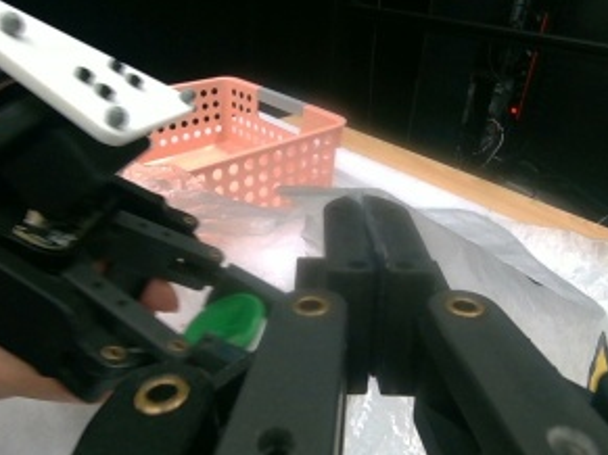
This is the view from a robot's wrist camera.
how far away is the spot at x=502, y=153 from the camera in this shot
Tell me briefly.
From the lens, the spot at x=502, y=153 is about 1977 mm away.

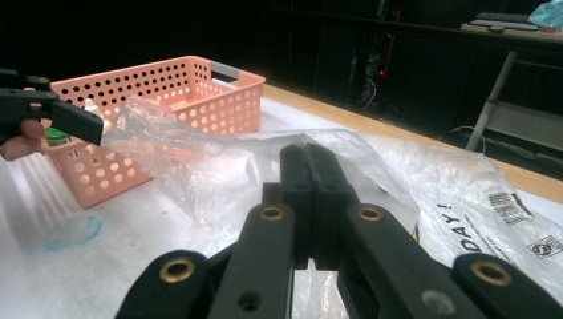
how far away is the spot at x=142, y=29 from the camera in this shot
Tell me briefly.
From the lens, the spot at x=142, y=29 is about 1007 mm away.

